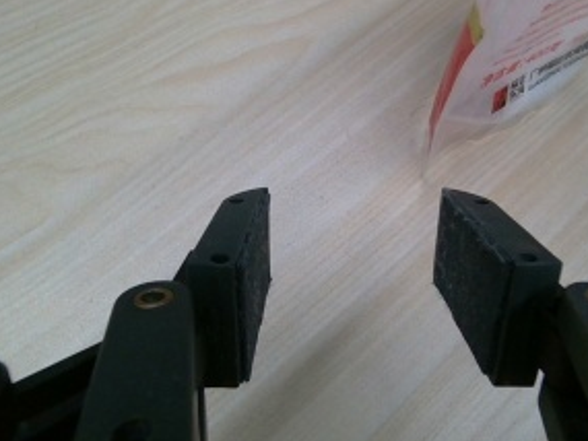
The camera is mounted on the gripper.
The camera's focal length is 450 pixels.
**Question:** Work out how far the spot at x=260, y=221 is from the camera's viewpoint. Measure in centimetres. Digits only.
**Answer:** 10.2

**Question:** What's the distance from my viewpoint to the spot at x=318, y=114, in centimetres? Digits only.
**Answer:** 18.1

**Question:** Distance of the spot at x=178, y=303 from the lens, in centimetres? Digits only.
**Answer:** 7.3

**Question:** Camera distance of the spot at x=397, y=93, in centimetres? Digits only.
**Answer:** 18.7

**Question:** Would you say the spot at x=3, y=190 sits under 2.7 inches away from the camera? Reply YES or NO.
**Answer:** NO

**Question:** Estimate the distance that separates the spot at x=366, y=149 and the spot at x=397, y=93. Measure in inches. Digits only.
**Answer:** 1.3

